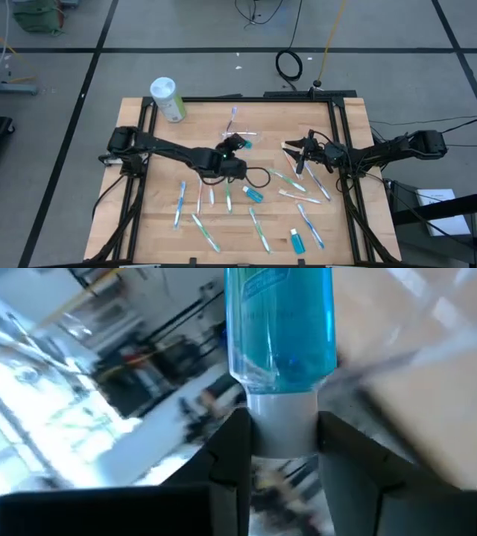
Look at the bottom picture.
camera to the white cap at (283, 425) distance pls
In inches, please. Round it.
It's roughly 4 in from the lens.
